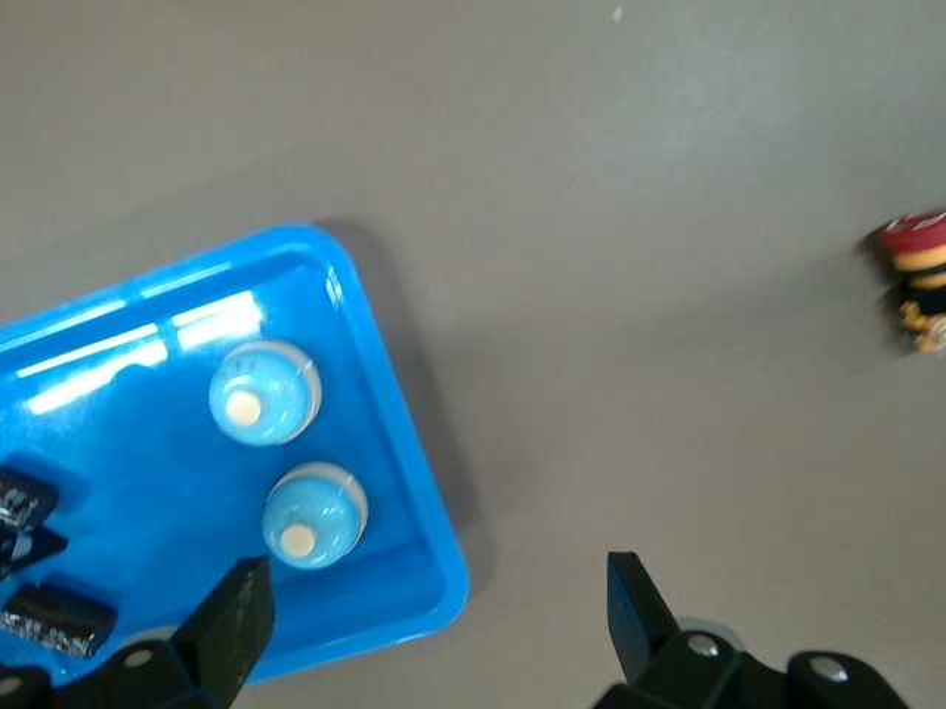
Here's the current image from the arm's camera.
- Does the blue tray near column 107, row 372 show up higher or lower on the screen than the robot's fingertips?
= higher
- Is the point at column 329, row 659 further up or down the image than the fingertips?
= down
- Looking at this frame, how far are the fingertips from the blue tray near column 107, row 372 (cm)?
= 30.4
